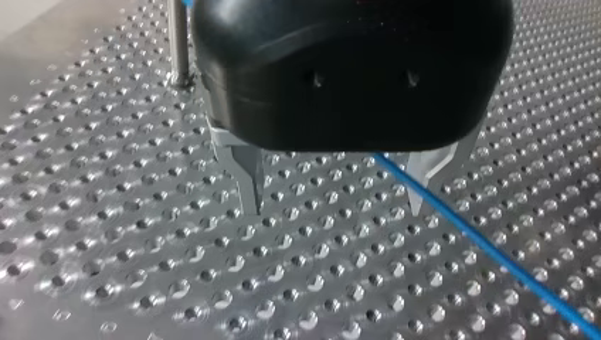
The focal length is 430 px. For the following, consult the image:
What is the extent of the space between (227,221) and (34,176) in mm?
104

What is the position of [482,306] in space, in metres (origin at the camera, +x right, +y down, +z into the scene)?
(0.088, 0.061, 0.216)

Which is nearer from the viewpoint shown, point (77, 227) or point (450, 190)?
point (77, 227)

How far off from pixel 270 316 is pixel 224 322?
20mm

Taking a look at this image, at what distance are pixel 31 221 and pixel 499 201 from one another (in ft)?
0.861

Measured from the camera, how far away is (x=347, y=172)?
27.0cm

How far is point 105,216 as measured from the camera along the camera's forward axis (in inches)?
8.56

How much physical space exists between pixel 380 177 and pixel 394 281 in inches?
2.97

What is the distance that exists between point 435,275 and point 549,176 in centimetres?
13.6

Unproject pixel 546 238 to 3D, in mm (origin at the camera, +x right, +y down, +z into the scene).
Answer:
(144, 33, 259)

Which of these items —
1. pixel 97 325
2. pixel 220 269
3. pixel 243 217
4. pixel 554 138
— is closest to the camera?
pixel 97 325

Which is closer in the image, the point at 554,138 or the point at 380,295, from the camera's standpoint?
the point at 380,295

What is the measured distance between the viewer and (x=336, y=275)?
0.215 meters

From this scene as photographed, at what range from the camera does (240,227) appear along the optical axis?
226 millimetres

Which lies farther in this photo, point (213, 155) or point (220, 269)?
point (213, 155)

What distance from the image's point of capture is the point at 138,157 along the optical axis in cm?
24.9

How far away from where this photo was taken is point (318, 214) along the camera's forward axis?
241 millimetres

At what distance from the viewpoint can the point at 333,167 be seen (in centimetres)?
27.1

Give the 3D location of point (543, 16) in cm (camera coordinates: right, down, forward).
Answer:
(29.0, -20.3, 52.5)

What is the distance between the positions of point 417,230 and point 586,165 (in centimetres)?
16.2

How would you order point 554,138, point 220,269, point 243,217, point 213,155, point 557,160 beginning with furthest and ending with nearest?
1. point 554,138
2. point 557,160
3. point 213,155
4. point 243,217
5. point 220,269

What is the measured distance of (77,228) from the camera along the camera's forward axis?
0.687 ft

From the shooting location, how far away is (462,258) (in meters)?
0.236
